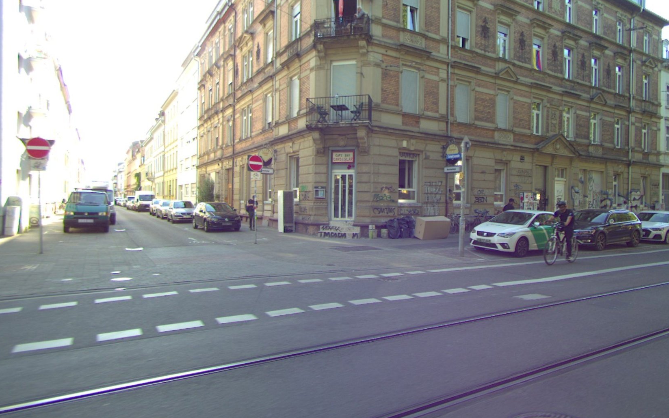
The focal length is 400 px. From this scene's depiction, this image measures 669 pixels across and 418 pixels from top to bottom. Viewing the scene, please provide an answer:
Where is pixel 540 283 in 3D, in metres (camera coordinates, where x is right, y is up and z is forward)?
(3.98, -1.38, 7.86)

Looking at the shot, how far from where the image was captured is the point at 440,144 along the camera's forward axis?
19.5 m

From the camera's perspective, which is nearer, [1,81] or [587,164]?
[1,81]

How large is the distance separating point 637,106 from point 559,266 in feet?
90.1

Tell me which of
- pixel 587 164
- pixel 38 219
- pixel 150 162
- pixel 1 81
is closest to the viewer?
pixel 1 81

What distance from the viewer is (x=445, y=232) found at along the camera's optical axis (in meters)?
18.4

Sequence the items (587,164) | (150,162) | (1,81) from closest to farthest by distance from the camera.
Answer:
(1,81) < (587,164) < (150,162)

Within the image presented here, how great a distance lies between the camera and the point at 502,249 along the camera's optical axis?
13.7 metres

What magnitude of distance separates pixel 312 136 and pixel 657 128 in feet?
101

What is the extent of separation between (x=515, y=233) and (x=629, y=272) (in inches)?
153

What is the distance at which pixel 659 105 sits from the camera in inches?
1272

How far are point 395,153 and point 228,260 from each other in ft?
34.8

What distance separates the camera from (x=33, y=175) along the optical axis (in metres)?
24.4

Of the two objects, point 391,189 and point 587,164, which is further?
point 587,164

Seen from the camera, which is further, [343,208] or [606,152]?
[606,152]

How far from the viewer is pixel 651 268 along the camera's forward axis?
32.3ft

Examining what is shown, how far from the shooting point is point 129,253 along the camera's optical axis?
11.1m

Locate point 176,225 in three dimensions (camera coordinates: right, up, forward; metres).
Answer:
(-8.80, -0.87, 22.13)

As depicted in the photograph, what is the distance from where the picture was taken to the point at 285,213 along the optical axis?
19.2 meters

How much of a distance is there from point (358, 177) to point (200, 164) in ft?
79.2

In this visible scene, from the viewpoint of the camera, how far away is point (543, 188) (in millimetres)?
24799

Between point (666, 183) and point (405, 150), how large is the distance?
28.3m

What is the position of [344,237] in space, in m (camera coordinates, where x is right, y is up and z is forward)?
(0.38, -1.10, 16.23)
